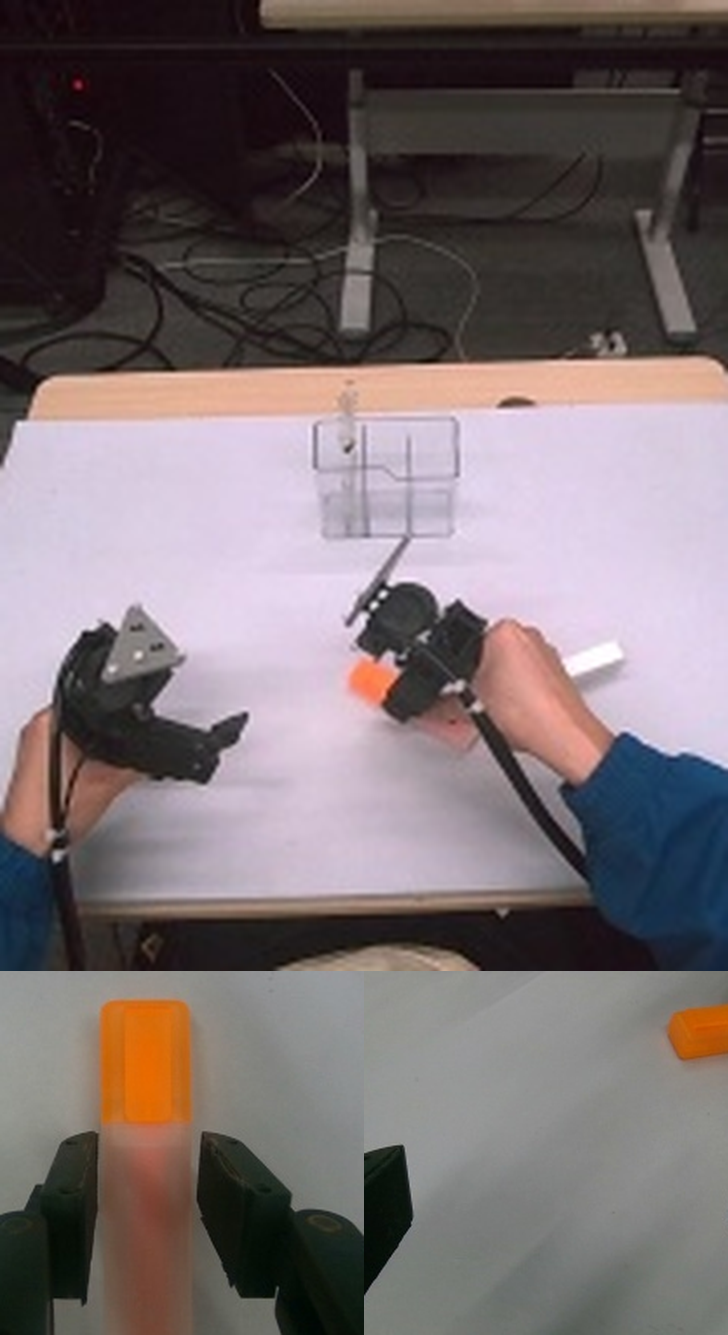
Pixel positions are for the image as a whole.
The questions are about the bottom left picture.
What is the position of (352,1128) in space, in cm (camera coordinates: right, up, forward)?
(5.3, 0.8, 13.1)

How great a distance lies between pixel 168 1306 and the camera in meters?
0.092

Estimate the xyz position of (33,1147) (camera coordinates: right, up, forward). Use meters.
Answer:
(-0.046, 0.002, 0.112)

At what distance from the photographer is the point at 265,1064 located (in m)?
0.126

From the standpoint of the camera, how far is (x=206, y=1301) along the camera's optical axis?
4.93 inches

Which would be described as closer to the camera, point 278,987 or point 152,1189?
point 152,1189

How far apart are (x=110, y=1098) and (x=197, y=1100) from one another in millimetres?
30

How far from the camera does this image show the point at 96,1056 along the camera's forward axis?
0.115m

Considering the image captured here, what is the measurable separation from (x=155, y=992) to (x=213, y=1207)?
70 millimetres

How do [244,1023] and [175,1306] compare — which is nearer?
[175,1306]

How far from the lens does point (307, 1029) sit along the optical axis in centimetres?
12.8

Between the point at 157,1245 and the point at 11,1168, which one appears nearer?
the point at 157,1245

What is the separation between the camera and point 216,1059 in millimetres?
123

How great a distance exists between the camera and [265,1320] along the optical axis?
0.421 ft

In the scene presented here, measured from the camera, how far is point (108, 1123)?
0.091m

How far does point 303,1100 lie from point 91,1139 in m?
0.071

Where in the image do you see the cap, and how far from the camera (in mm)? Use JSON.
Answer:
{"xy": [145, 1064], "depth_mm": 103}

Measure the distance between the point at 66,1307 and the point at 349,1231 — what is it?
0.273 ft
